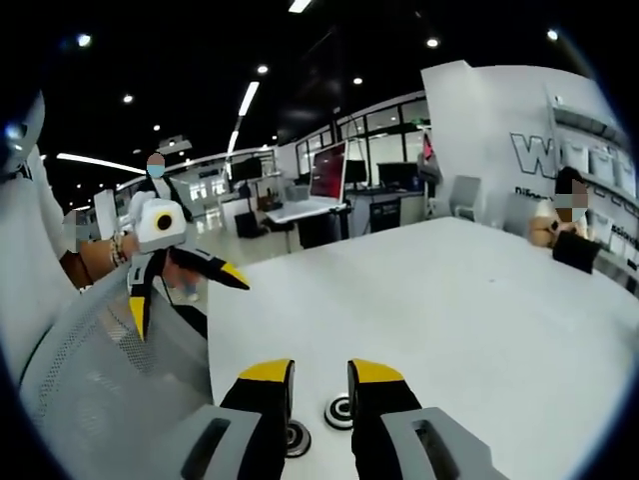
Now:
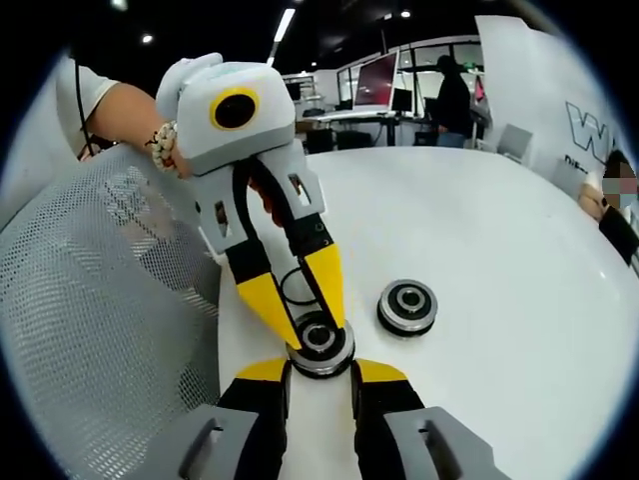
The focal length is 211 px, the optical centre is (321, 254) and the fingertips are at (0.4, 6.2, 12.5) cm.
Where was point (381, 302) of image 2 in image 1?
[326, 412]
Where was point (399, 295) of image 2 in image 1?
[337, 406]
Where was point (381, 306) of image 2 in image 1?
[326, 414]
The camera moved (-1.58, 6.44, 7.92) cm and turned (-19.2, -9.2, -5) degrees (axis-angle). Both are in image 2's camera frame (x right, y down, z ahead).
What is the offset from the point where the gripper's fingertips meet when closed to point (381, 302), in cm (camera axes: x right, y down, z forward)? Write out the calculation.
Match in image 1: (326, 412)
Lens distortion: too large to triangulate
Depth ≈ 13.6 cm
Right of the camera ≈ 4.0 cm
Down from the camera ≈ 3.2 cm
From the fingertips = (right, down, depth) − fingertips = (4.0, 3.2, 13.6) − (0.4, 6.2, 12.5) = (3.6, -3.0, 1.1) cm
Would closing now pinch that exact spot? no
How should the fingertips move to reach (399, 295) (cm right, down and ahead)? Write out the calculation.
Match in image 1: (337, 406)
Lens distortion: too large to triangulate
Depth ≈ 13.5 cm
Right of the camera ≈ 5.3 cm
Down from the camera ≈ 2.8 cm
From the fingertips = (right, down, depth) − fingertips = (5.3, 2.8, 13.5) − (0.4, 6.2, 12.5) = (4.9, -3.4, 1.0) cm
Would closing now pinch that exact spot? no
